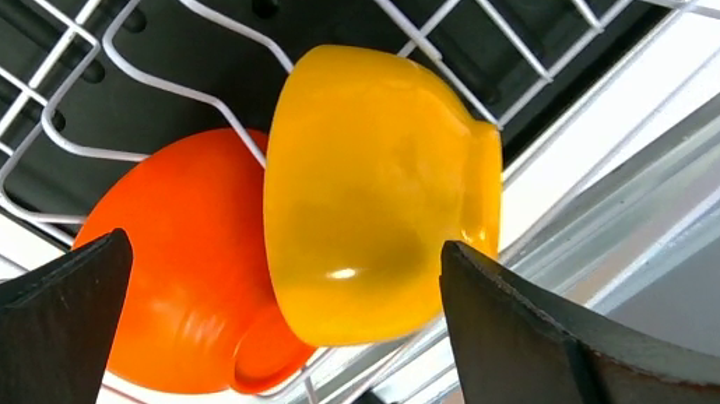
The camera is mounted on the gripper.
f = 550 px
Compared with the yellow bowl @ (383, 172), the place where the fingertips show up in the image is lower.
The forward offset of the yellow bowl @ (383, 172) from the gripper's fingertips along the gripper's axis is 2.3 centimeters.
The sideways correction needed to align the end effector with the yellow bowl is 2.8 centimeters right.
